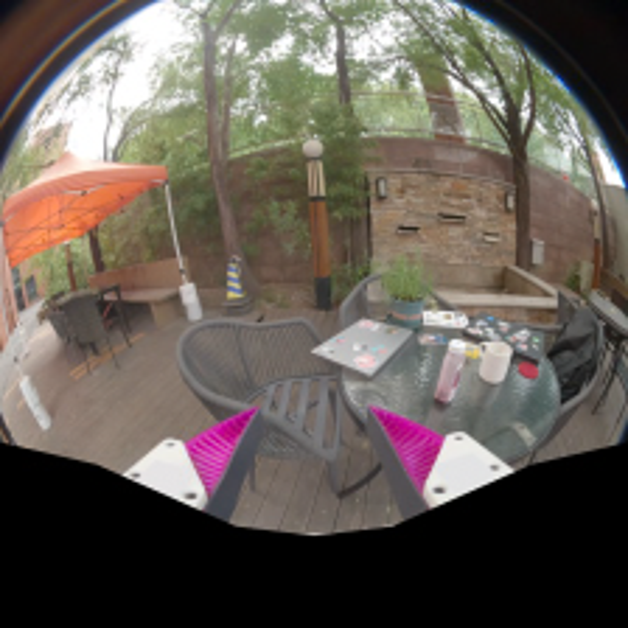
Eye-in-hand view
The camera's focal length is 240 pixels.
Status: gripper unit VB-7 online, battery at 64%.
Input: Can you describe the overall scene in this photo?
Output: It shows an outdoor patio with wooden decking, woven chairs and a round table holding several items. Trees and a tall wall stand behind it, and there is a canopy on the left. Two gripper fingers reach in from the bottom of the view.
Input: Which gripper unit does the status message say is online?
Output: VB-7
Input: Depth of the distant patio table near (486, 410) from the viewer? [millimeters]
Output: 432 millimetres.
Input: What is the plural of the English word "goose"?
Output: Geese
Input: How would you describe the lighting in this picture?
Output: It is lit by soft, diffuse daylight, with a bright, washed-out sky.
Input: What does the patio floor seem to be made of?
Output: It seems to be made of wooden planks.
